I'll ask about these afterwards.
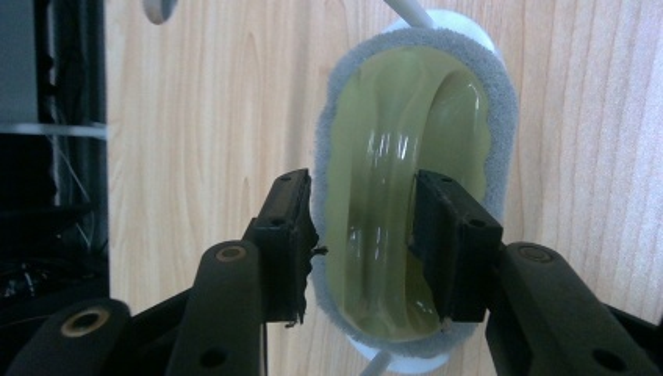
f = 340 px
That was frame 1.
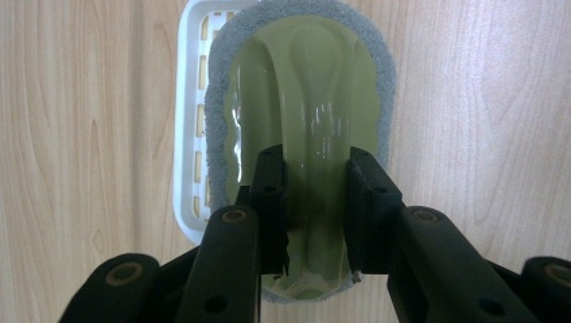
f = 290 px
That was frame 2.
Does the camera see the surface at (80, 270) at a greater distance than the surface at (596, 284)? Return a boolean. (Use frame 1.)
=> True
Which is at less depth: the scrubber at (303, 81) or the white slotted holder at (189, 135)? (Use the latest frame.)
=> scrubber
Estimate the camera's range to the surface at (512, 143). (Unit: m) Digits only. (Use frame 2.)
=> 0.16
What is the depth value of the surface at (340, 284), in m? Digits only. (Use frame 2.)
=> 0.10
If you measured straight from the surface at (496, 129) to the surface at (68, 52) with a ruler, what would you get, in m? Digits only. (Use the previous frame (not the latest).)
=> 2.60
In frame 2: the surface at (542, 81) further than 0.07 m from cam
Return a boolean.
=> True
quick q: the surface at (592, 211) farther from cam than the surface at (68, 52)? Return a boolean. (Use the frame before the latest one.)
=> False
